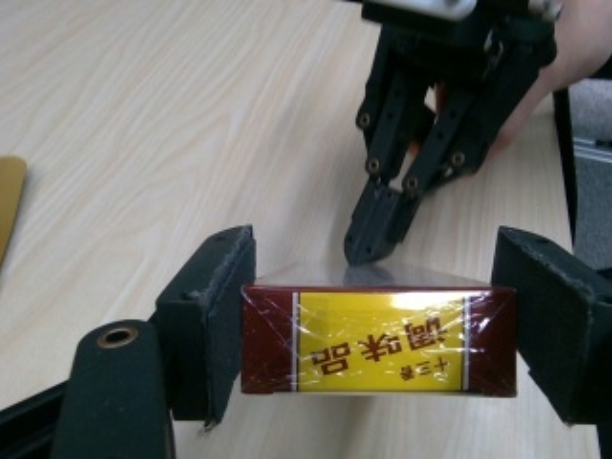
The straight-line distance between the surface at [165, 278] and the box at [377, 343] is 0.17 m.
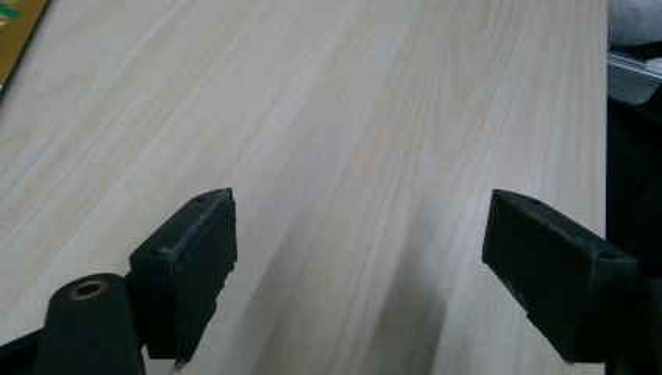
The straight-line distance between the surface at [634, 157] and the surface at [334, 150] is 0.21 m.
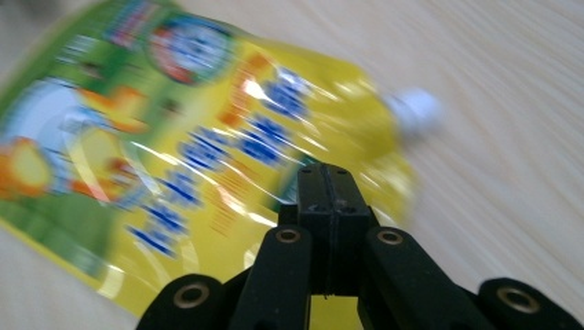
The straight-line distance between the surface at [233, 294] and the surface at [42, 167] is 0.12 m.
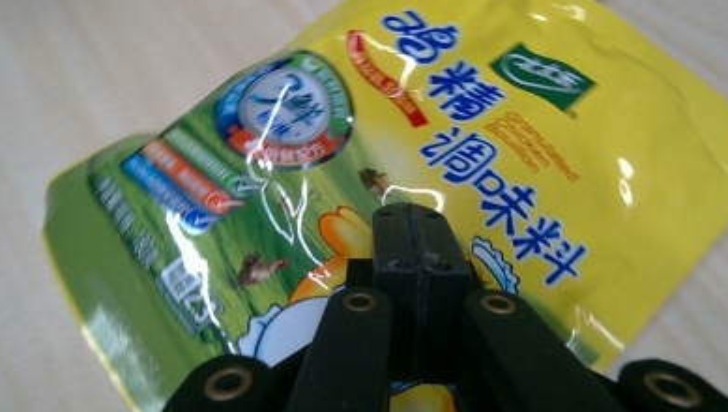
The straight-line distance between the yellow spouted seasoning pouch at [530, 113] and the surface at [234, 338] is 0.12 m.
